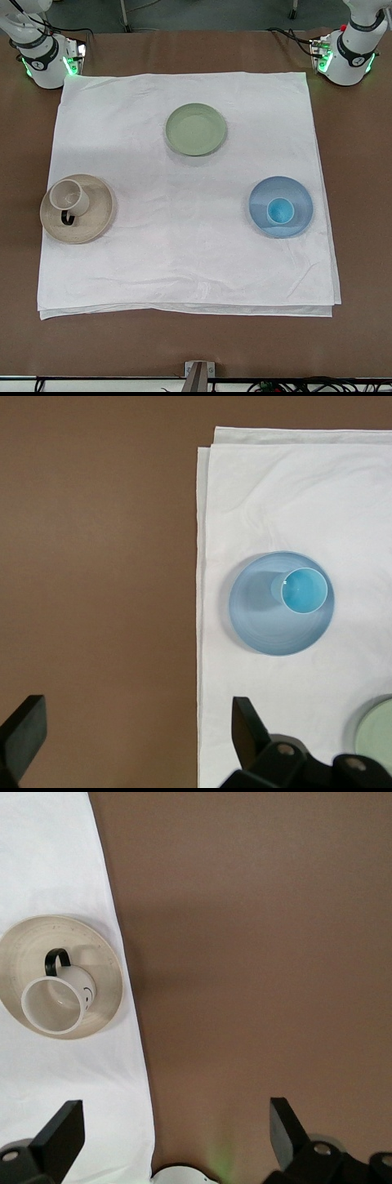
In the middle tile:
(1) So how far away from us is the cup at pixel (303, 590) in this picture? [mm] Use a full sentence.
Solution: From the lens, the cup at pixel (303, 590) is about 571 mm away.
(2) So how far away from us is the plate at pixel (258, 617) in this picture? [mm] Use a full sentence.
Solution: From the lens, the plate at pixel (258, 617) is about 606 mm away.
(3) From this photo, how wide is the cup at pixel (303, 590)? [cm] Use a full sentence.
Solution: The span of the cup at pixel (303, 590) from edge to edge is 9.3 cm.
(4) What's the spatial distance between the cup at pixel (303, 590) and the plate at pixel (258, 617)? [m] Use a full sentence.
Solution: The direct distance between the cup at pixel (303, 590) and the plate at pixel (258, 617) works out to 0.094 m.
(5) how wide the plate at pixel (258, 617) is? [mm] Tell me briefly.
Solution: In reality, the plate at pixel (258, 617) is 194 mm wide.
